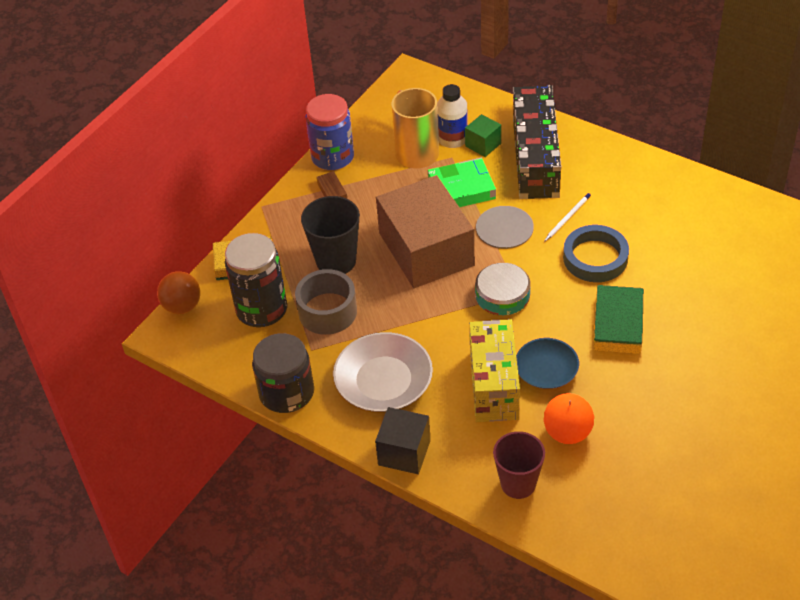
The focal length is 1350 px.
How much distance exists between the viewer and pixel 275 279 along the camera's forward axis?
2.016 meters

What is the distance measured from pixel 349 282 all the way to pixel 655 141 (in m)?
1.794

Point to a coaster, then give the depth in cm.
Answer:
[504,227], 218.3 cm

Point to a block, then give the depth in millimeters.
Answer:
[331,185], 2249 millimeters

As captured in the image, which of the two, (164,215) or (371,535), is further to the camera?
(371,535)

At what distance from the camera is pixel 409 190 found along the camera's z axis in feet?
7.004

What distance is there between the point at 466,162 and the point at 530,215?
147mm

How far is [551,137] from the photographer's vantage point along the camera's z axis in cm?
221.7

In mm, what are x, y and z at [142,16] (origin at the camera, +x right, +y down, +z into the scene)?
(-788, -868, 4120)

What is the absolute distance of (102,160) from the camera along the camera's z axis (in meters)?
2.233

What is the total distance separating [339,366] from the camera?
78.58 inches

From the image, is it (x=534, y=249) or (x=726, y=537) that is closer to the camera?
(x=726, y=537)

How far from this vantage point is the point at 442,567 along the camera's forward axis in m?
2.826

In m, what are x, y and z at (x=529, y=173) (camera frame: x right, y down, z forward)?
(0.210, -0.205, 2.184)

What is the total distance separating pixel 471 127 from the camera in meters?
2.285

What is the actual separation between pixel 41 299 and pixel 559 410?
91.0 cm

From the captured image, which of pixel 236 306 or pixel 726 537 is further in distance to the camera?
pixel 236 306

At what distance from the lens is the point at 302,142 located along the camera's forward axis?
2.774m

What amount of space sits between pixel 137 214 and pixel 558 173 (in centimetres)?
74.8
